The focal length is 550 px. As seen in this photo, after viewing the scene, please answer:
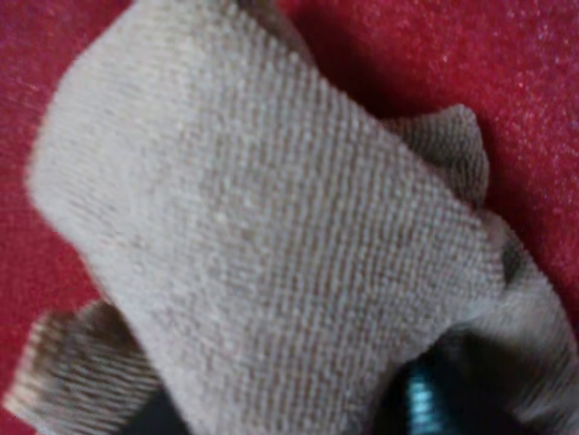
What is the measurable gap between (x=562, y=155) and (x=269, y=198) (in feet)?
0.220

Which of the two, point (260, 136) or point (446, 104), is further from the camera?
point (446, 104)

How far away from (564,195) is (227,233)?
0.249ft

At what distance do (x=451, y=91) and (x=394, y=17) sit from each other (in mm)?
19

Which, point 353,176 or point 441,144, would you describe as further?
point 441,144

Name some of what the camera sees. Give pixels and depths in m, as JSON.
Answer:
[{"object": "cloth", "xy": [272, 236], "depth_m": 0.082}]

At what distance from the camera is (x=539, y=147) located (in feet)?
0.372

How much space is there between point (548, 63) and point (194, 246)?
76 millimetres

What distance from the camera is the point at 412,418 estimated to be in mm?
77

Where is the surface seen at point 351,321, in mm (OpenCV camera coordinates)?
(10, 16, 87)

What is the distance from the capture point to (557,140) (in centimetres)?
11.2

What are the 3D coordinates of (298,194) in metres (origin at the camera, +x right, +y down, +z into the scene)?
(0.001, -0.004, 0.083)

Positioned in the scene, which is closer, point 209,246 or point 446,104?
point 209,246

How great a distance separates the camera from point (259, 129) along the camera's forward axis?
0.268 feet

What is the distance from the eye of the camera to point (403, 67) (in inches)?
4.34

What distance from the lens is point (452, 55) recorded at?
108mm

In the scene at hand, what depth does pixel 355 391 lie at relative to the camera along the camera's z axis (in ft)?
0.273

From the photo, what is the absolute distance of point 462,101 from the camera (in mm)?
112
